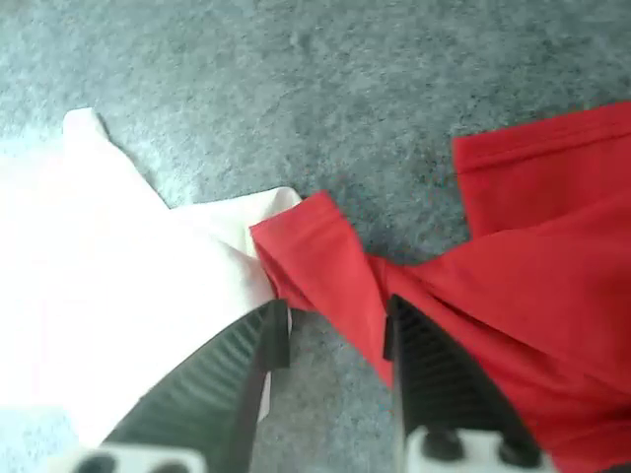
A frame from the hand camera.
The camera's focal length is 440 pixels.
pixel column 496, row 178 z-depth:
0.21m.
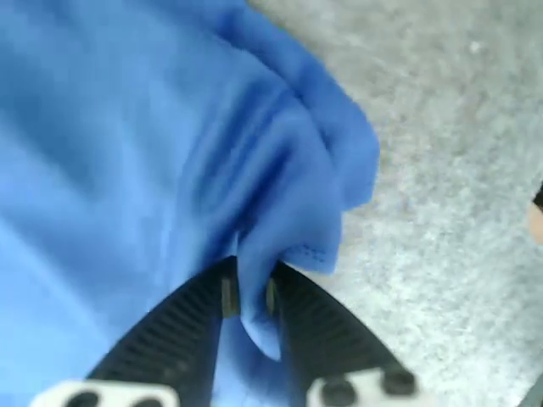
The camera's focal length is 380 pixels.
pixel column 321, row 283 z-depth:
0.16m.
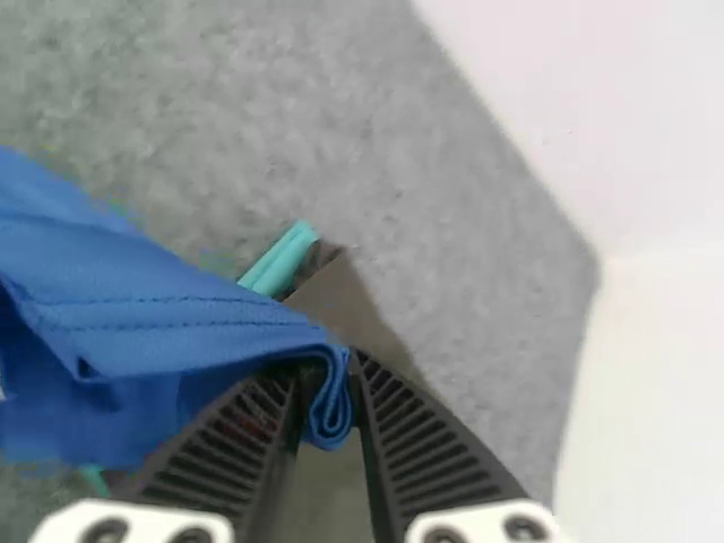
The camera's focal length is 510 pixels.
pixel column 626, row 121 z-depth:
0.45m.
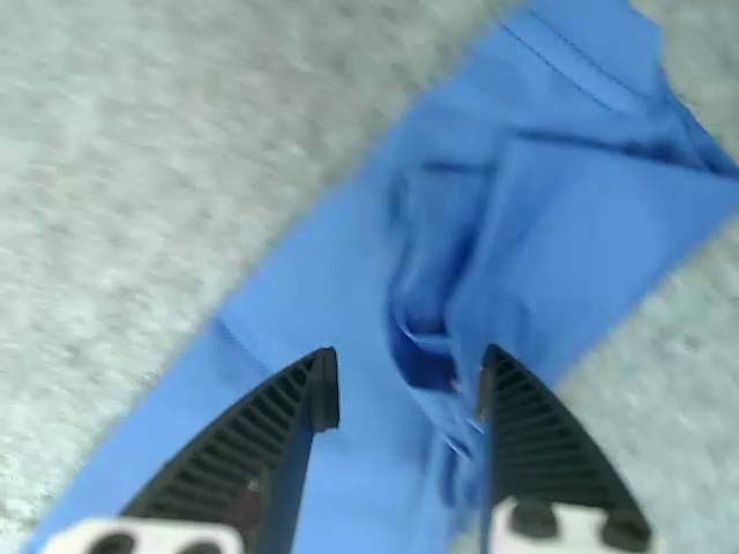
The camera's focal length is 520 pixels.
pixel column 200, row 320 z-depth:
0.23m.
